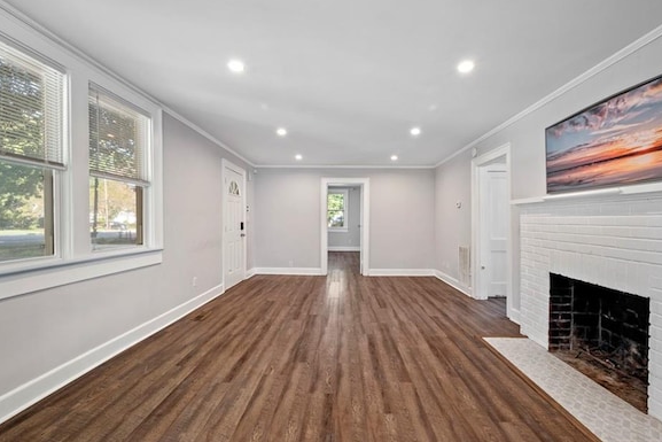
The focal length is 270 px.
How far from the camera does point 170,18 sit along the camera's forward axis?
1704mm

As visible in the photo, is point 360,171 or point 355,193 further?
point 355,193

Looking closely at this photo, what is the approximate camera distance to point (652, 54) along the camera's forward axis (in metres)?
1.68

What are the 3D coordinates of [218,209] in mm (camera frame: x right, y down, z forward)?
(-1792, -188, 4428)

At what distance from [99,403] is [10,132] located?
1841 millimetres

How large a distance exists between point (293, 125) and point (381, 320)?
8.96 ft

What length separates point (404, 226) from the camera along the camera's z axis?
593 centimetres

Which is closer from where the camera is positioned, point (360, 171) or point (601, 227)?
point (601, 227)

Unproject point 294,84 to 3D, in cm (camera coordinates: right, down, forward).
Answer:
(-32, -123, 244)

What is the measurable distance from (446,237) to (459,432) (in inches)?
163

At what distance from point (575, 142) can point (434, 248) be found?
385 cm

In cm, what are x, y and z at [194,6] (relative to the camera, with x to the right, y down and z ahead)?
(-79, -125, 160)

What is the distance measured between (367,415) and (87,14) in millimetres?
3037

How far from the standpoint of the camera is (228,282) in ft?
15.8

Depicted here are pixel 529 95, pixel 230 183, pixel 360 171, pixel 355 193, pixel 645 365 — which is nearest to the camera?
pixel 645 365

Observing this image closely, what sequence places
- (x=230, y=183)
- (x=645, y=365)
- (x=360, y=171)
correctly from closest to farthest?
(x=645, y=365)
(x=230, y=183)
(x=360, y=171)

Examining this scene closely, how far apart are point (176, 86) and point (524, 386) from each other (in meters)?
3.90

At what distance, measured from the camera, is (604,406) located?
1.68 meters

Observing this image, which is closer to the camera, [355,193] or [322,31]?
[322,31]

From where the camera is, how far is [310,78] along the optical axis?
2331 millimetres

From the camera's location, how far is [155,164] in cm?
304

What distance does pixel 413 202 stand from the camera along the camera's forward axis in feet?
19.3

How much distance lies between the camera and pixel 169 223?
3257 millimetres
